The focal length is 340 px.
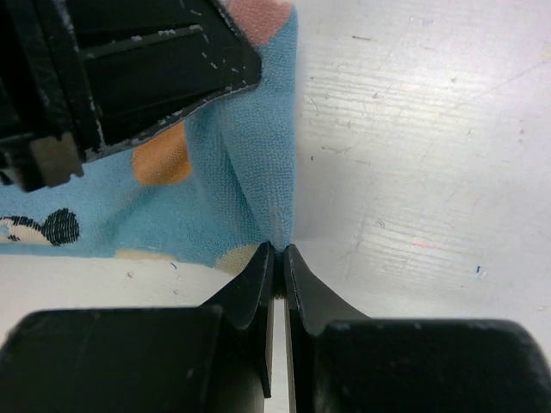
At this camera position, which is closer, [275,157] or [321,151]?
[275,157]

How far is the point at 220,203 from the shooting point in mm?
167

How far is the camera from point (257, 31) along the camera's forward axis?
0.142 metres

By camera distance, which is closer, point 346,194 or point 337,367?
point 337,367

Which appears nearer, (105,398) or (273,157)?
(105,398)

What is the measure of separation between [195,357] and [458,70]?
0.631 ft

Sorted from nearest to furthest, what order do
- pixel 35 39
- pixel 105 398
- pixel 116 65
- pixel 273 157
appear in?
pixel 105 398 → pixel 35 39 → pixel 116 65 → pixel 273 157

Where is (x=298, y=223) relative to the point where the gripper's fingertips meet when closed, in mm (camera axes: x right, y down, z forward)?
(11, -11, 48)

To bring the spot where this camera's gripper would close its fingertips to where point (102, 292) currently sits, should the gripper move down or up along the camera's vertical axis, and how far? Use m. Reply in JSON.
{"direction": "down", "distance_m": 0.036}

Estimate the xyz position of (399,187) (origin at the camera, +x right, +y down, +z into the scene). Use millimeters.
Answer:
(65, -14, 187)

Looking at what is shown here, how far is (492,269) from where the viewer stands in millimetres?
191

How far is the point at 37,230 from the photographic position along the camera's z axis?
198 millimetres

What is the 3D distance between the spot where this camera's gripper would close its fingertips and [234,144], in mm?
52

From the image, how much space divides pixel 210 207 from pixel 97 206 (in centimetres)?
7.3

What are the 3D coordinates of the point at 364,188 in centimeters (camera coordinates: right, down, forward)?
(4.6, -1.3, 19.0)

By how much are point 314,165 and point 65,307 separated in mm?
192

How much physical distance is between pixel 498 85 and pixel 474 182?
51 millimetres

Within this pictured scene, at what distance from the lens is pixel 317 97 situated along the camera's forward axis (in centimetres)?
18.2

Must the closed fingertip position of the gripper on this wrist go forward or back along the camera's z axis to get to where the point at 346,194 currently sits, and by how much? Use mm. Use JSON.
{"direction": "forward", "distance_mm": 42}

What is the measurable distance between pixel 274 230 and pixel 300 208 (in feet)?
0.171

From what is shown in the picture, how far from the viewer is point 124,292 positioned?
0.220 meters

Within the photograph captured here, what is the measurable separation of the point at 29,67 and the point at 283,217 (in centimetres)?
10.0

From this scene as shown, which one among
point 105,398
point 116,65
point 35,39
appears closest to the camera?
point 105,398

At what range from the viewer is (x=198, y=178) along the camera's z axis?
167mm

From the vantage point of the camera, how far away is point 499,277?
7.54 inches

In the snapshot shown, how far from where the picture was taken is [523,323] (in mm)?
195

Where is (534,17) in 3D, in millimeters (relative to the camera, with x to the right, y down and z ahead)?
(123, -95, 164)
